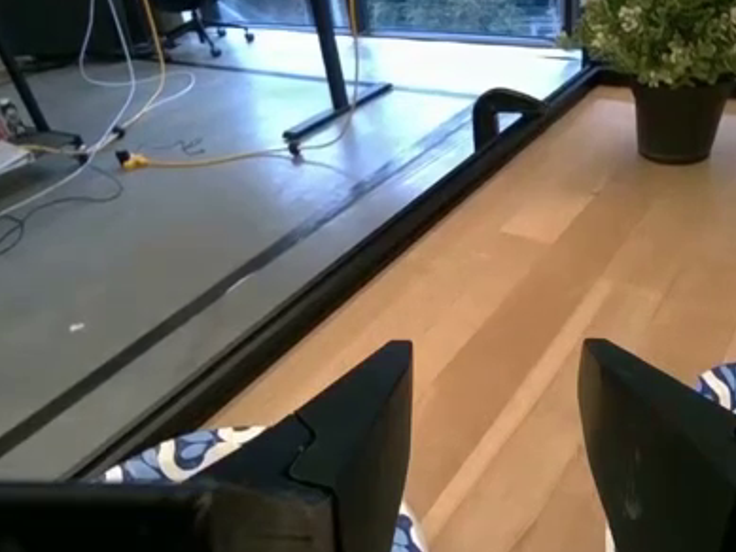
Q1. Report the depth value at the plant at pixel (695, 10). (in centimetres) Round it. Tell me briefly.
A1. Looking through the camera, the plant at pixel (695, 10) is about 42 cm away.

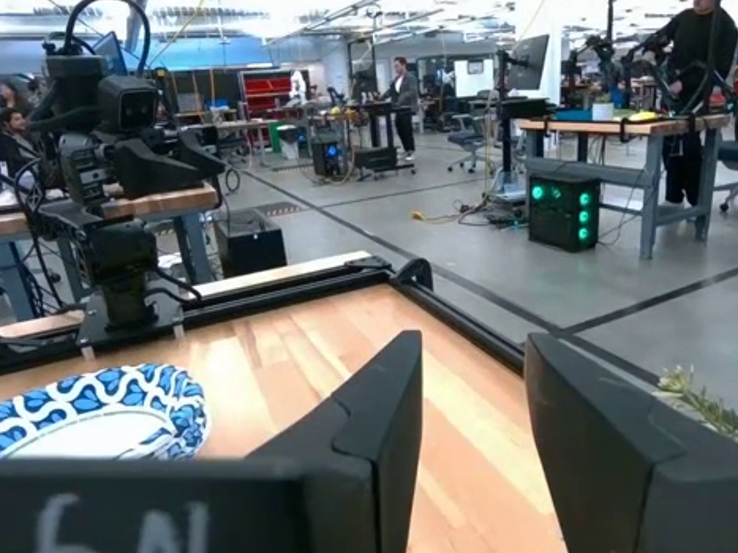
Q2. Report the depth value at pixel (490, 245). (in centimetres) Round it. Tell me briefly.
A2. Looking through the camera, pixel (490, 245) is about 389 cm away.

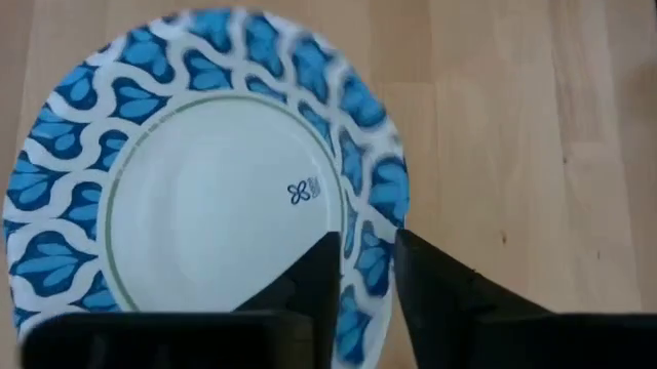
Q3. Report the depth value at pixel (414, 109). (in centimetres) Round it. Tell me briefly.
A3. Looking through the camera, pixel (414, 109) is about 24 cm away.

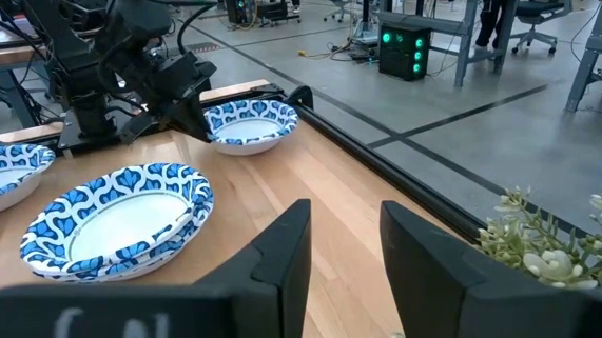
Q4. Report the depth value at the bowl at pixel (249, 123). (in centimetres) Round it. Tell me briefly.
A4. Looking through the camera, the bowl at pixel (249, 123) is about 65 cm away.

